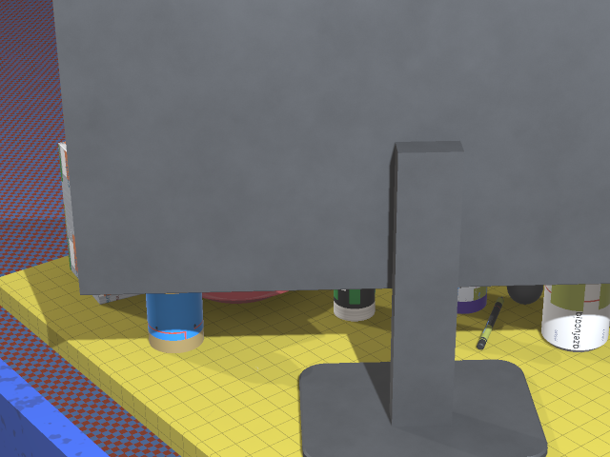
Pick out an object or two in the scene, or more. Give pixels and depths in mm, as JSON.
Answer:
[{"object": "pen", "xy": [490, 324], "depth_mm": 1383}]

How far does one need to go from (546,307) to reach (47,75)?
3.782m

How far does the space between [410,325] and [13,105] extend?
143.21 inches

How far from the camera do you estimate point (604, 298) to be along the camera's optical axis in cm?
131.9

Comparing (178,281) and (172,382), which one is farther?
(172,382)

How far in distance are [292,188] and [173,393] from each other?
0.270m

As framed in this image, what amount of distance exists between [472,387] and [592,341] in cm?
15.1

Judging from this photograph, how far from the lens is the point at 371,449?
1.177 m

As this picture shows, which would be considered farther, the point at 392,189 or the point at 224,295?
the point at 224,295

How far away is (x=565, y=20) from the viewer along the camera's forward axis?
107.7 cm

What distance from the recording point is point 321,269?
1.168 meters

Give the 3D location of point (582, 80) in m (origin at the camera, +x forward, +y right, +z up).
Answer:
(1.099, 0.231, 0.123)

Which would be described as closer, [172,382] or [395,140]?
[395,140]

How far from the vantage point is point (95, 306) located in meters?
1.442

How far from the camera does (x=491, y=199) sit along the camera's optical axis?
1144 mm

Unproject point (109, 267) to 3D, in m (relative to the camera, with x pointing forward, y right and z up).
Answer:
(1.161, -0.172, -0.034)

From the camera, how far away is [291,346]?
1361 millimetres

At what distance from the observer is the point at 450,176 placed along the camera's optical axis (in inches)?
43.47
